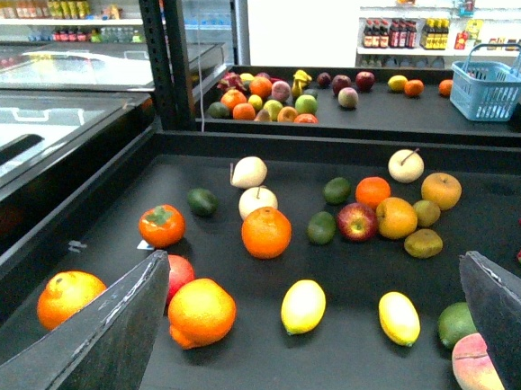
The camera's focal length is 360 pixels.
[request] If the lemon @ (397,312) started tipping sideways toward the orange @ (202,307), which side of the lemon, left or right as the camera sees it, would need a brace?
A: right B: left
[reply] B
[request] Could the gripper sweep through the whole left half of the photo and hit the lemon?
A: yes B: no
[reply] B
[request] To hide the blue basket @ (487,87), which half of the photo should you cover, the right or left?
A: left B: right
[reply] B
